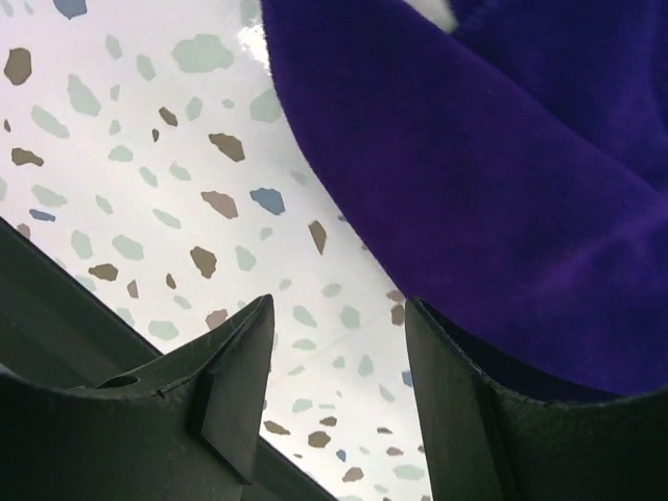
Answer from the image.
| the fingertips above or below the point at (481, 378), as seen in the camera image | above |
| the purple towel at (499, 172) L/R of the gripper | right |
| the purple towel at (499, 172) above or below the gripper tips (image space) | above |
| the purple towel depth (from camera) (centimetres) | 16.0 |
